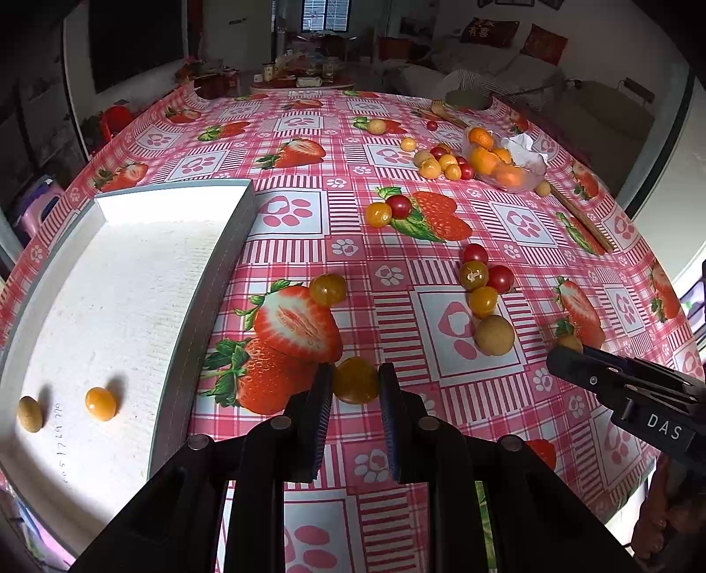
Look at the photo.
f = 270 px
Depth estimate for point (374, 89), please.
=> Around 251.1 cm.
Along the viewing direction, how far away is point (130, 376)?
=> Around 12.2 cm.
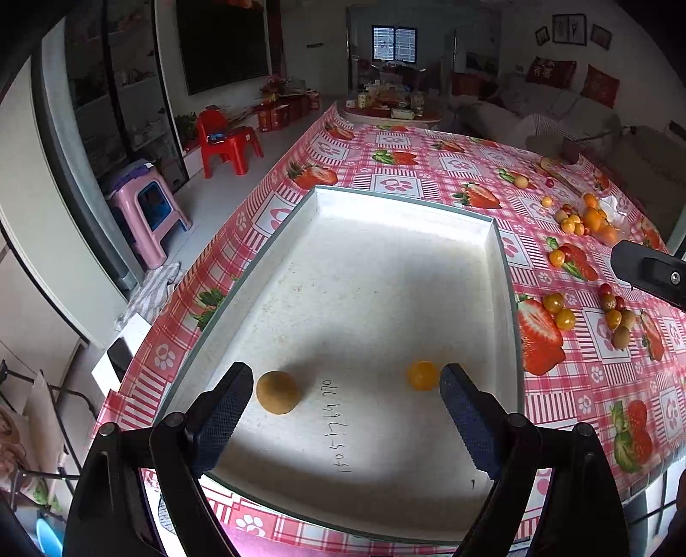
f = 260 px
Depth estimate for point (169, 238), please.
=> Around 122.6 cm.
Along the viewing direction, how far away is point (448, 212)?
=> Around 26.4 cm.
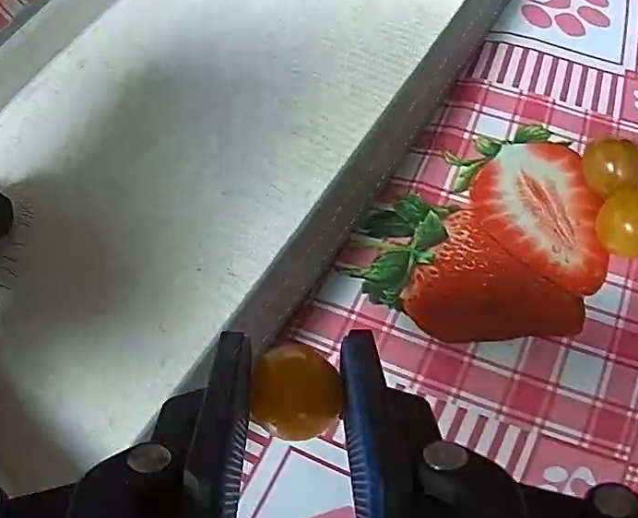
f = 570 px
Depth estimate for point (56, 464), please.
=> Around 16.8 cm.
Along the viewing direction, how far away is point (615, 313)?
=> Around 16.0 cm.
